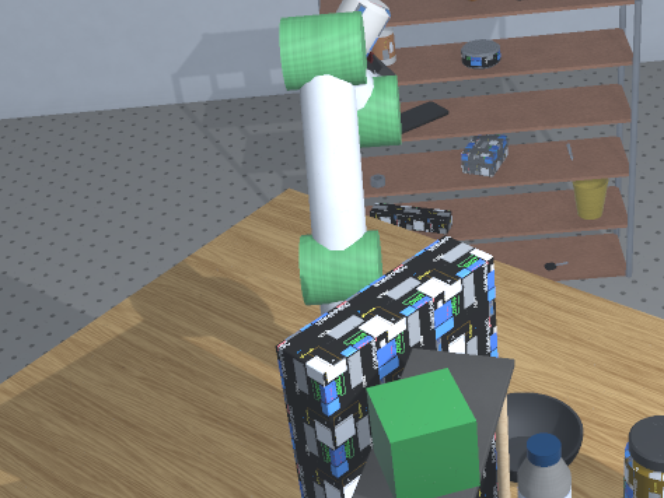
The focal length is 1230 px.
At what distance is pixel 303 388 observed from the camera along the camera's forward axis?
3.118 feet

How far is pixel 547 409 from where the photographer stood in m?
1.257

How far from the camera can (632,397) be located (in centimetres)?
129.8

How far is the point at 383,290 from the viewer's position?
0.997 metres

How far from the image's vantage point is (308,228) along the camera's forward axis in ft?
5.404

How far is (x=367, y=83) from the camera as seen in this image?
1246 millimetres

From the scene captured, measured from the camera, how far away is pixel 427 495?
0.816 metres

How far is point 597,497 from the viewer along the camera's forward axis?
118.5 centimetres
